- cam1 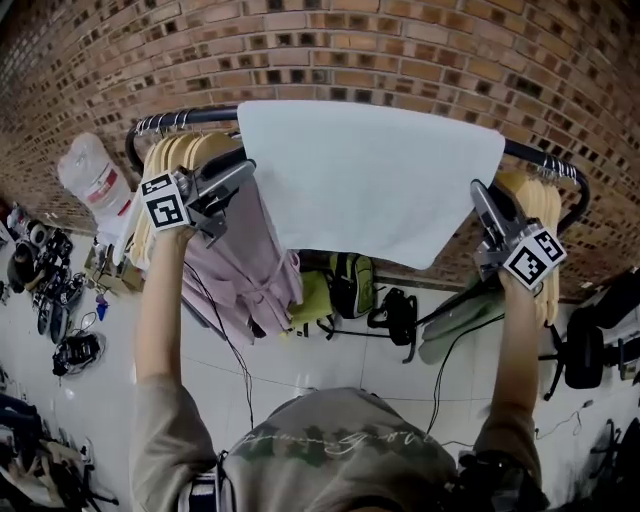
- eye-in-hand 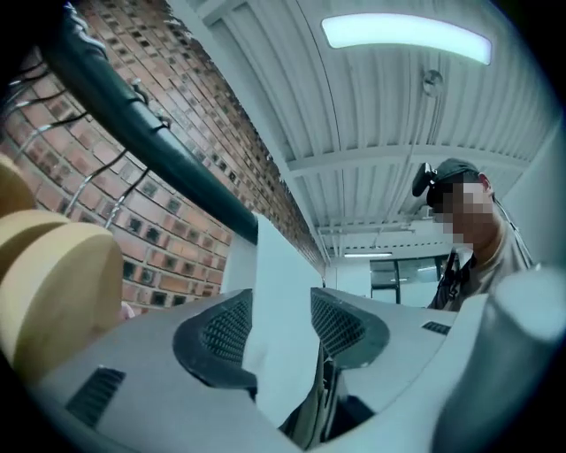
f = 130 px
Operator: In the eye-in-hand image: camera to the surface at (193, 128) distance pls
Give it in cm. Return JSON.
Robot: {"answer_cm": 43.0}
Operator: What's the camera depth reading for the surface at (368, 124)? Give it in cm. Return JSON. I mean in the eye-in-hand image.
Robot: {"answer_cm": 100.4}
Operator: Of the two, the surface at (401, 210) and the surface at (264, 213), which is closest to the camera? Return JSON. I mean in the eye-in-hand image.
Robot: {"answer": "surface at (264, 213)"}
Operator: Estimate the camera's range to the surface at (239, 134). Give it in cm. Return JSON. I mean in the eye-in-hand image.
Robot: {"answer_cm": 70.1}
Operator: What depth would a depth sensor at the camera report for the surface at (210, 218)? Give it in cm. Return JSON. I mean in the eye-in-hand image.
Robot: {"answer_cm": 53.1}
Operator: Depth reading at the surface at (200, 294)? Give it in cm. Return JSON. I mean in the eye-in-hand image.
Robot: {"answer_cm": 45.0}
